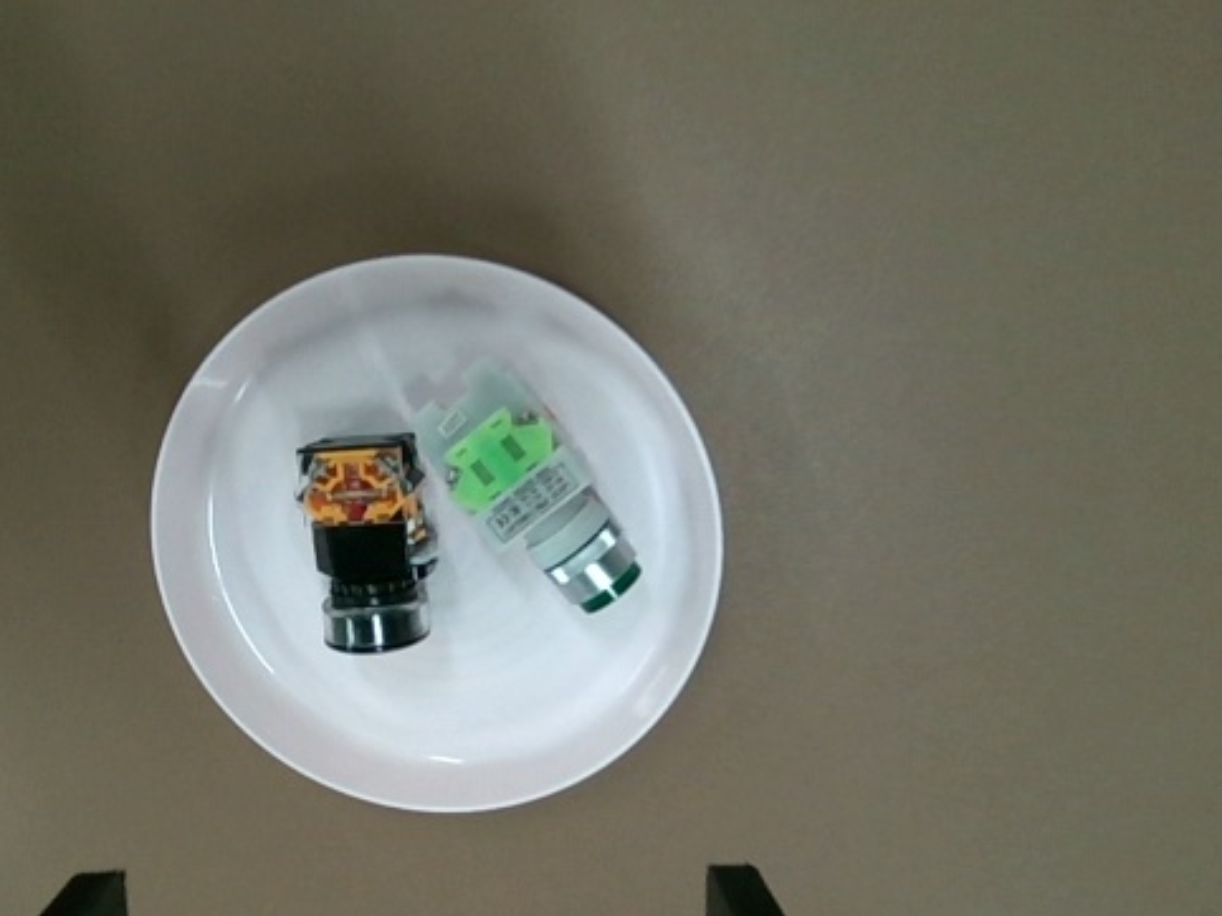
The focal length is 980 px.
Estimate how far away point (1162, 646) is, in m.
0.311
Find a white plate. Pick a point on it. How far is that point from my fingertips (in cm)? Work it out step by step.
Where the fingertips would meet: pixel (417, 884), depth ≈ 16.4 cm
White plate: pixel (522, 694), depth ≈ 33.5 cm
Ahead = object depth - fingertip depth = 33.5 - 16.4 = 17.1 cm
Right of the fingertips ≈ 2.5 cm
Down from the fingertips ≈ -0.3 cm
Straight-line distance = sqrt(ahead^2 + right^2 + down^2) = sqrt(17.1^2 + 2.5^2 + (-0.3)^2) = 17.3 cm
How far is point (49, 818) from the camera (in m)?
0.375
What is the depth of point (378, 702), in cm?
34.3
